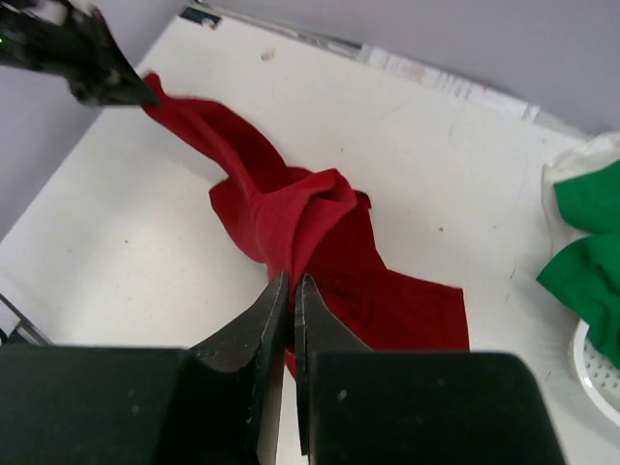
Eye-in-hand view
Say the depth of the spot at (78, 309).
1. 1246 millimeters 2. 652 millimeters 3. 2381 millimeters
2.
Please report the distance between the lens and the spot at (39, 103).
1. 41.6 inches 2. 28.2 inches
2.
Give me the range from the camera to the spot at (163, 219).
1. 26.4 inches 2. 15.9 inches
1.
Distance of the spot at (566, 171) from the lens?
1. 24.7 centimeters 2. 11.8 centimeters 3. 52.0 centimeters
3.
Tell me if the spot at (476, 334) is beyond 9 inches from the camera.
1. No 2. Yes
2.
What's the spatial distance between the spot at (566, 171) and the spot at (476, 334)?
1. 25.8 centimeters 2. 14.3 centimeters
1.
